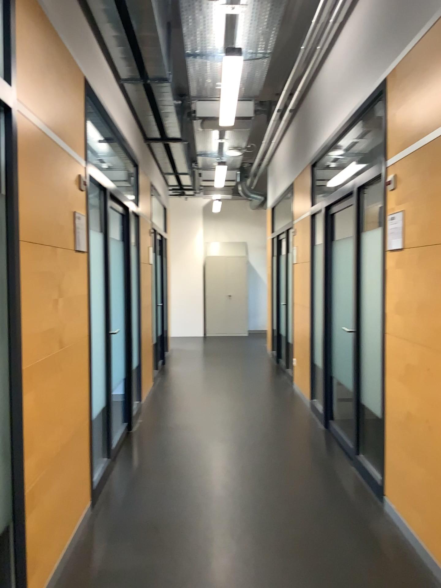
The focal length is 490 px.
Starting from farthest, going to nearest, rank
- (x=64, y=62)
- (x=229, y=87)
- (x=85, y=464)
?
(x=229, y=87)
(x=85, y=464)
(x=64, y=62)

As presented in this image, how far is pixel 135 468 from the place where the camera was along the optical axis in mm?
3619

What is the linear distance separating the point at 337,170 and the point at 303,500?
2525mm

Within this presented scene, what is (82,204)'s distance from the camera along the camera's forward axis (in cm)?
284

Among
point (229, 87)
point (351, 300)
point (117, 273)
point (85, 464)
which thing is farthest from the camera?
point (229, 87)

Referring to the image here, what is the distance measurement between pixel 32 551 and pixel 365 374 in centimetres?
230

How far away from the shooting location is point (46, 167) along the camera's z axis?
2.20 meters

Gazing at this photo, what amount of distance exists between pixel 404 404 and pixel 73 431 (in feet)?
5.82

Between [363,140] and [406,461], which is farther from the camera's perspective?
[363,140]

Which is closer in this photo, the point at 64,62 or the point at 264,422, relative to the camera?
the point at 64,62

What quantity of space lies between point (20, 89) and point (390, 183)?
1971mm

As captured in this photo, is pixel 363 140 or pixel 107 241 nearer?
pixel 363 140

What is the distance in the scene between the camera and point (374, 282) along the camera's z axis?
126 inches

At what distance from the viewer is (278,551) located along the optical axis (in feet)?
8.33

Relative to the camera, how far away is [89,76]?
3105mm

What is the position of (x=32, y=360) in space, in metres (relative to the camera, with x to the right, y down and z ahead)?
(-0.78, 0.28, 2.02)

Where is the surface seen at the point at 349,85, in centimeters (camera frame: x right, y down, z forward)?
(96, -156, 368)

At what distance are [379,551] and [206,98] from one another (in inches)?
165

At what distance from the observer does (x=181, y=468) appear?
3.59 meters

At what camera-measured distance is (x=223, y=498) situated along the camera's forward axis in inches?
123

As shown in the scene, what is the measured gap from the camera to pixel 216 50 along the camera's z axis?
12.0 feet

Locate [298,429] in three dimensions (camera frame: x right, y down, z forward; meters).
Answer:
(0.71, 1.25, 4.48)

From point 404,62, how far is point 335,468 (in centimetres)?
272
